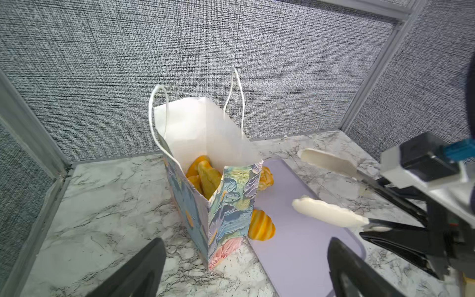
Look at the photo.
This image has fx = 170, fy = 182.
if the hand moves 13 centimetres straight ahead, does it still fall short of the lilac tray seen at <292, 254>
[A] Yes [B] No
A
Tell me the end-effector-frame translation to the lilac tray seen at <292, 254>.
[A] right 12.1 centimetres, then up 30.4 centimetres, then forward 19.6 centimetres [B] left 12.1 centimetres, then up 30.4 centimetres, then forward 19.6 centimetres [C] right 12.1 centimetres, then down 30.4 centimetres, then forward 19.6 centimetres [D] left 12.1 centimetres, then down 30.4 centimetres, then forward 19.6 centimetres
C
